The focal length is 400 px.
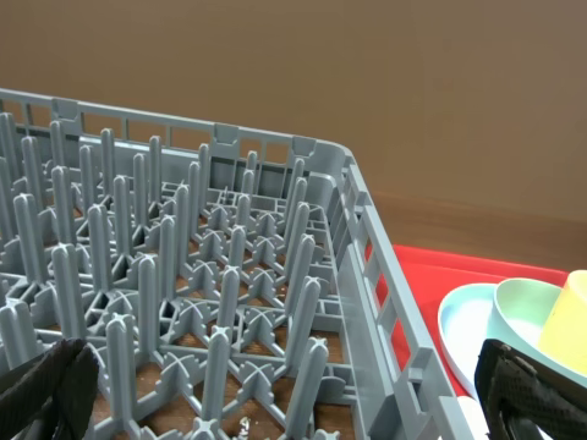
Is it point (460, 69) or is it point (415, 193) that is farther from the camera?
point (415, 193)

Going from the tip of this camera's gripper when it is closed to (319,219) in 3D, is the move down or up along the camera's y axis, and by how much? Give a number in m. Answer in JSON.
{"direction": "up", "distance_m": 0.035}

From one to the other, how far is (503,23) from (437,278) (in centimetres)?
35.7

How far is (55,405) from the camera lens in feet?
0.26

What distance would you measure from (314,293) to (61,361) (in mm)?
184

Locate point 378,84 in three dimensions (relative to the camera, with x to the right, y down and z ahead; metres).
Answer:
(0.121, -0.192, 0.565)

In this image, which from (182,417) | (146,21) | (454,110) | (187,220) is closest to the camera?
(182,417)

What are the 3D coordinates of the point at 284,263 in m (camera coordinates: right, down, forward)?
(-0.010, 0.045, 0.413)

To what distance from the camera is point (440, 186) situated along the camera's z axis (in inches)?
25.31

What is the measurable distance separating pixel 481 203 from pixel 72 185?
596 mm

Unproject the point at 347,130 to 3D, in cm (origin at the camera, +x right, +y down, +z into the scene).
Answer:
(8.1, -13.5, 59.8)

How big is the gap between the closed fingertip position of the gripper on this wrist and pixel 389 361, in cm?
17.3

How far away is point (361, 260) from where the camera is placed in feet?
1.10

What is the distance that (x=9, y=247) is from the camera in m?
0.32

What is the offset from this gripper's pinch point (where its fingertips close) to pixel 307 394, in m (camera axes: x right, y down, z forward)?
(0.010, 0.064, 0.128)

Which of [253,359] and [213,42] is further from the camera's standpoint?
[213,42]

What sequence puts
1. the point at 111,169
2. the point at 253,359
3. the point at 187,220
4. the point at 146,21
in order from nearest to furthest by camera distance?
1. the point at 253,359
2. the point at 187,220
3. the point at 111,169
4. the point at 146,21

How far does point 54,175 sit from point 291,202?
216 mm

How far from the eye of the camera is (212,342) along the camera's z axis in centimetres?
20.1

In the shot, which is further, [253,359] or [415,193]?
[415,193]

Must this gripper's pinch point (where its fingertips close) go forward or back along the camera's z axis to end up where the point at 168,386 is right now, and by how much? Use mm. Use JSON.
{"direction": "forward", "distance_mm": 156}

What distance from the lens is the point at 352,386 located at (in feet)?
0.92

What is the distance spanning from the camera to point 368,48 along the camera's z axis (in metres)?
0.54

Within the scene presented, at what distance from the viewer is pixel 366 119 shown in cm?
59.0

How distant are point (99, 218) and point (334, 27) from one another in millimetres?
403

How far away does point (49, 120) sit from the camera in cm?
47.5

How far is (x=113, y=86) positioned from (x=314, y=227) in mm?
362
